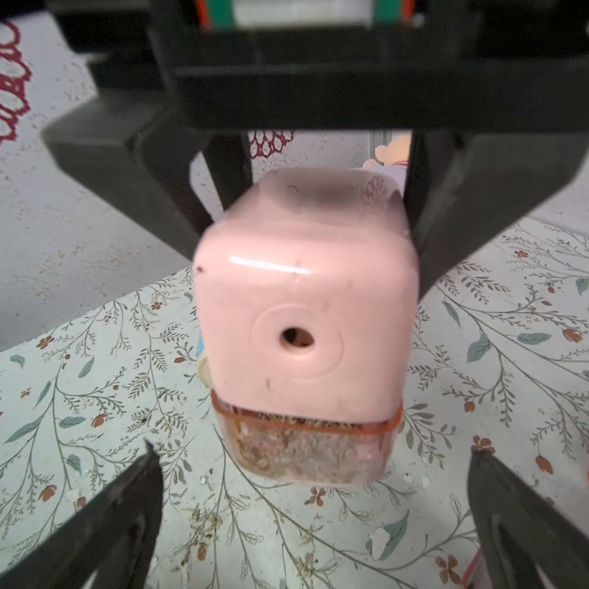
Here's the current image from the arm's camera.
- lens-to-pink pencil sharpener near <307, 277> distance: 6.9 centimetres
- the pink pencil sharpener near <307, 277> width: 4.9 centimetres
